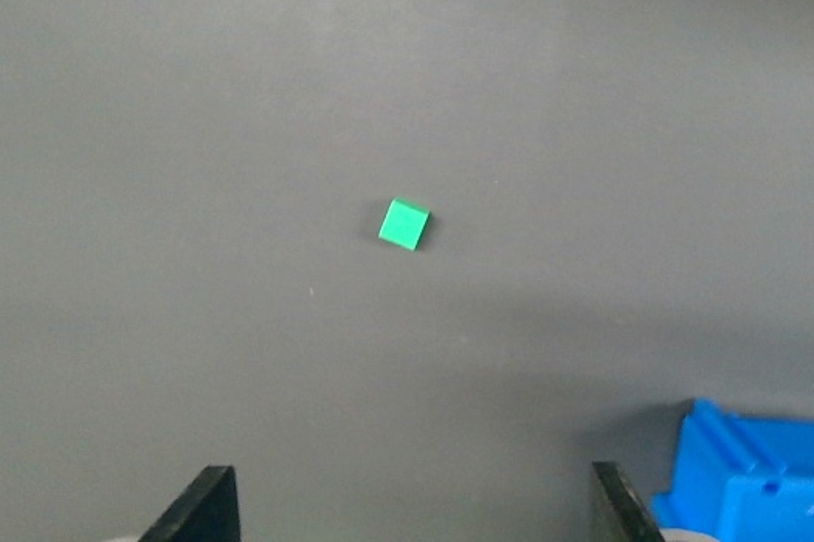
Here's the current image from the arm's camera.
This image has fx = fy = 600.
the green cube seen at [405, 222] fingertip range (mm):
402
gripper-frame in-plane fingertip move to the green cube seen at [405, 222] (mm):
left 34, then up 77
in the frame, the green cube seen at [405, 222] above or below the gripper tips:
above
